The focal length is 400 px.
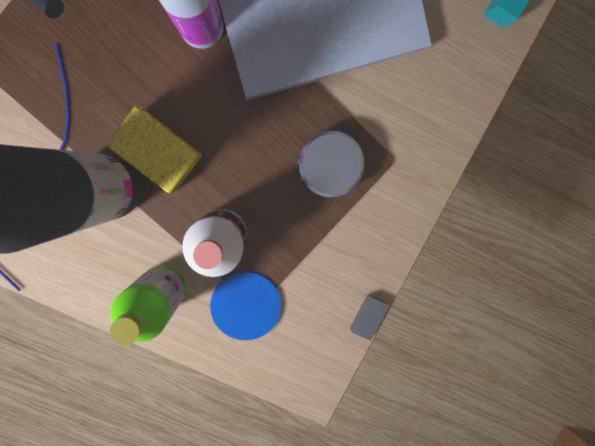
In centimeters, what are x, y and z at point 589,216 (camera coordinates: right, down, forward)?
(109.2, -2.4, 157.4)

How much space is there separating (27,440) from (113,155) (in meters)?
1.601

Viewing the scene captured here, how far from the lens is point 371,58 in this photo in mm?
524

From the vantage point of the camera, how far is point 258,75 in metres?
0.516

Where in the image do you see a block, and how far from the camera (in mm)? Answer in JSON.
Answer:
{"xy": [369, 317], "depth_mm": 579}

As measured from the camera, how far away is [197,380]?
1.546 meters

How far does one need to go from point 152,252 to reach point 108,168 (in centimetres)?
15.2

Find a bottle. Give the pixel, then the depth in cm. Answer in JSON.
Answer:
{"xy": [28, 195], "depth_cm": 29.6}

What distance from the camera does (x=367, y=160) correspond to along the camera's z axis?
562 mm

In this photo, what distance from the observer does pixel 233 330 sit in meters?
0.576

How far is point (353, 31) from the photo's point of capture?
1.701 ft

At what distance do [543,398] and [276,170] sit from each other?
1.690 meters

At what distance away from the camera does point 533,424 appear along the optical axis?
65.97 inches

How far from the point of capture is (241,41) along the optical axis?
50.9 cm

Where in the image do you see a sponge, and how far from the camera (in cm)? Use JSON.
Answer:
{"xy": [154, 149], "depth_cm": 49.9}

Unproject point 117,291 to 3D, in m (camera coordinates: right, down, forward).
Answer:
(-0.257, 0.098, 0.563)

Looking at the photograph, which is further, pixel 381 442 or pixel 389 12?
pixel 381 442

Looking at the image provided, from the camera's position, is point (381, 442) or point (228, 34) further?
point (381, 442)

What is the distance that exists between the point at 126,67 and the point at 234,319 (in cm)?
37.1
